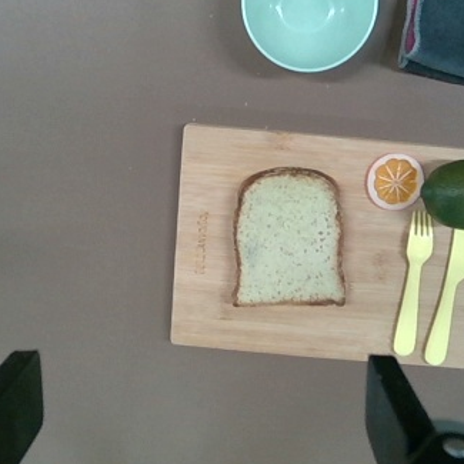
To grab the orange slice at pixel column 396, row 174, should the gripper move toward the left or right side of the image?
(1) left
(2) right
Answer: (2) right
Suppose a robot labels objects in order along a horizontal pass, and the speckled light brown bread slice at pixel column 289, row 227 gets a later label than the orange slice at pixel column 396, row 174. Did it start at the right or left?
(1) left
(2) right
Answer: (2) right
